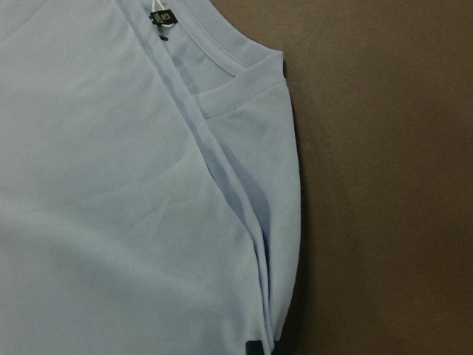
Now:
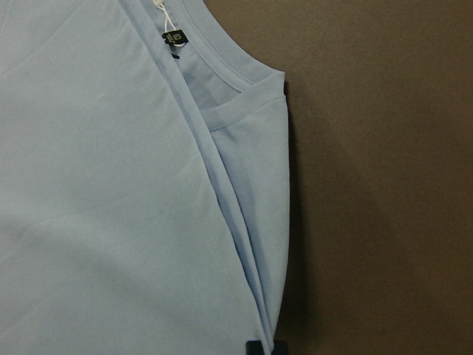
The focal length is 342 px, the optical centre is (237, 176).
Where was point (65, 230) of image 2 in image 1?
[44, 227]
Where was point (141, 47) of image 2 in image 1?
[126, 28]
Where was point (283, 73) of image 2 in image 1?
[281, 53]
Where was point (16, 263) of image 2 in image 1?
out of view
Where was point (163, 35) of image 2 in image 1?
[151, 15]
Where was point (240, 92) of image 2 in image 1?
[235, 77]
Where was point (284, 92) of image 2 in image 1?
[283, 76]
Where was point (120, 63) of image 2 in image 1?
[102, 45]
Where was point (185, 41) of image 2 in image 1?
[175, 21]
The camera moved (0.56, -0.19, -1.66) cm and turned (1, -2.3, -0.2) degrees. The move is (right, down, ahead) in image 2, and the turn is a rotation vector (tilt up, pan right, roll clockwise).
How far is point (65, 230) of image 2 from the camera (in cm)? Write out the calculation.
In image 1: (44, 227)
Lens distortion: small
Without the rotation = (44, 227) rotated by (-1, 2.3, 0.2) degrees = (61, 231)
Disparity in x = 61 - 65 = -4 px, too small to triangulate
Estimated depth: about 26.6 cm
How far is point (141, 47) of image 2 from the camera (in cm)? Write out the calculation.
In image 1: (126, 28)
Lens distortion: small
Without the rotation = (126, 28) rotated by (-1, 2.3, 0.2) degrees = (142, 36)
Disparity in y = 36 - 47 = -11 px
Pixels from centre = 36 - 176 = -140 px
Depth = (focal length * move down - pixels from centre * move ahead) / disparity = (342 * (-0.19) - (-140) * (-1.66)) / (-11) = (-64.98 - 232.4) / (-11) = -297.38 / (-11) = 27.0 cm
